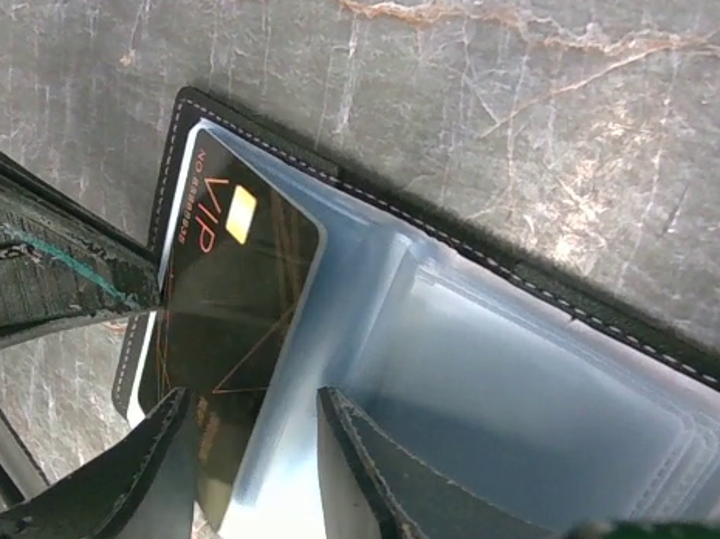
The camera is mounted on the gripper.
- Current distance from fingertips to the black credit card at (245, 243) in mm? Roughly is fine.
= 36
